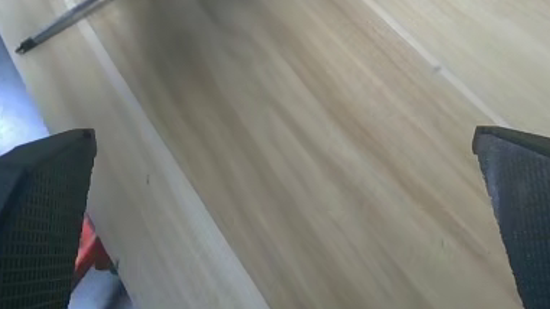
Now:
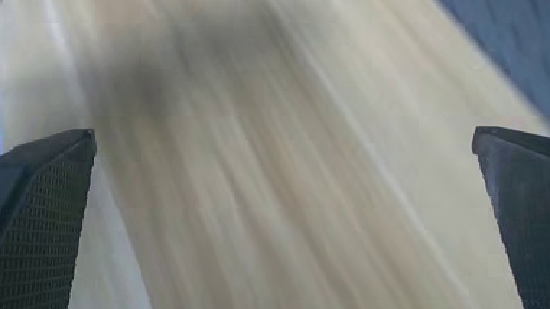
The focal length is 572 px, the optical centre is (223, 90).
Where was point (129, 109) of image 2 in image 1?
[168, 76]
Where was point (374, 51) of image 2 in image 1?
out of view
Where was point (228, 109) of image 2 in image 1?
[269, 50]
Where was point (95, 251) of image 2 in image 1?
[173, 226]
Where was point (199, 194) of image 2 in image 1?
[262, 144]
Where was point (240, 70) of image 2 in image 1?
[271, 7]
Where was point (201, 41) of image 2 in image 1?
out of view
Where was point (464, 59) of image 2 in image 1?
out of view
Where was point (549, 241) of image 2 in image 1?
on the gripper
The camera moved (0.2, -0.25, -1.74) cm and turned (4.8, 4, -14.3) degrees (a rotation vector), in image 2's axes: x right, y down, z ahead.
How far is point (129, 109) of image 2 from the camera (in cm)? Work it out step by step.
In image 1: (168, 76)
Lens distortion: small
Corrected for the turn = (168, 76) rotated by (-4.8, -4, 14.3) degrees = (127, 105)
Disparity in y = 105 - 109 = -4 px, too small to triangulate
Estimated depth: about 36.1 cm
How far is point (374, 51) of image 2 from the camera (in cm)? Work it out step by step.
In image 1: out of view, so can't triangulate
Estimated depth: about 38.6 cm
